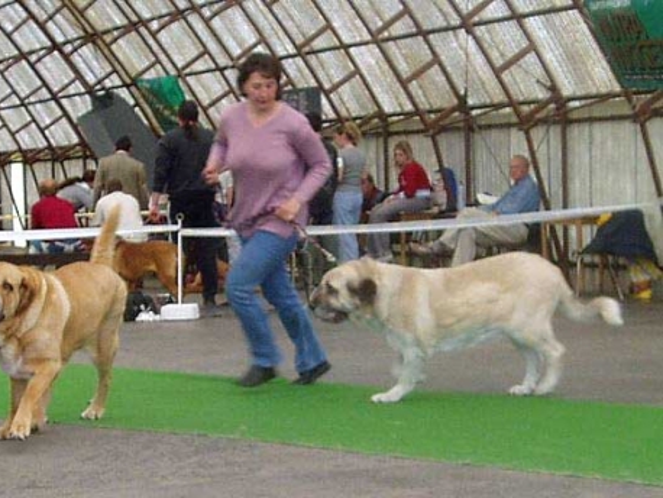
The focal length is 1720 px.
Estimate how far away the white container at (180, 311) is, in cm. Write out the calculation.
Edge pixels: (160, 312), (199, 311)
Actual span ~ 37.0 cm
Apparent span = sqrt((199 - 160)**2 + (312 - 311)**2) = 39 px
Depth = focal length * actual span / apparent span = 1720 * 37.0 / 39 = 1631.8 cm
